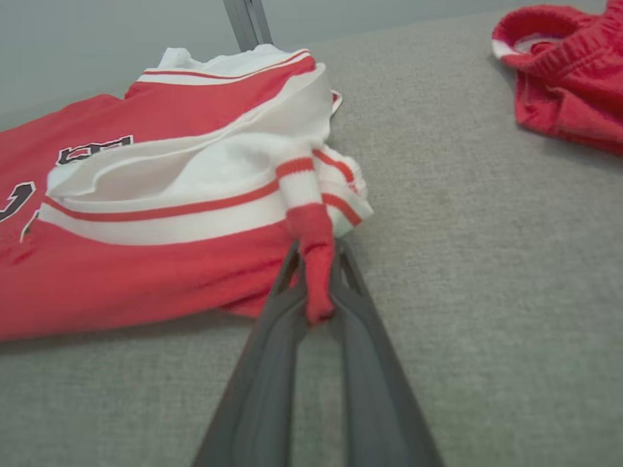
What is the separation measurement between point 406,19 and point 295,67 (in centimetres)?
48.3

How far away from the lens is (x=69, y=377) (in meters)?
0.129

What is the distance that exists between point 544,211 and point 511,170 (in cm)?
2.6

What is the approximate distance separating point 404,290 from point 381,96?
14.2 cm

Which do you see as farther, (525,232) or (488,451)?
(525,232)

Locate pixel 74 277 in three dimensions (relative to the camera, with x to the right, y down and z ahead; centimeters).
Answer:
(-9.5, 1.8, 13.0)

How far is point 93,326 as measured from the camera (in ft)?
0.426

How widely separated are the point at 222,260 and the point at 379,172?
3.50 inches

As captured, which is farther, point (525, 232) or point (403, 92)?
point (403, 92)

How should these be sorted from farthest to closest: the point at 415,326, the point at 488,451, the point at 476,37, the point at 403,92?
1. the point at 476,37
2. the point at 403,92
3. the point at 415,326
4. the point at 488,451

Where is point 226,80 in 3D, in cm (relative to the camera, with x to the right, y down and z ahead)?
(-6.2, -11.2, 23.4)

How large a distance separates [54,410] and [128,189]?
0.310ft

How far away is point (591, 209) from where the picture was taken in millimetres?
126

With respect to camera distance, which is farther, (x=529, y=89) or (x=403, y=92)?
(x=403, y=92)

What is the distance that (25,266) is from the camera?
0.142m

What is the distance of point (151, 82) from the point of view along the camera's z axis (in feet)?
0.821

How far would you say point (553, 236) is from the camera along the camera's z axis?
12.2 cm

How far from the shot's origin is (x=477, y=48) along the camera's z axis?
23.2 cm

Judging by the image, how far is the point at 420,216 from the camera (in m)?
0.139

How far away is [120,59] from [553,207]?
0.800m

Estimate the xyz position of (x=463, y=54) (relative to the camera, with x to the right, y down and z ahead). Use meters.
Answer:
(0.112, -0.133, 0.228)

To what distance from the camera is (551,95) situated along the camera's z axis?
158 millimetres

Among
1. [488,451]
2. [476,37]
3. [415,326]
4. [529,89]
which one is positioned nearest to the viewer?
[488,451]
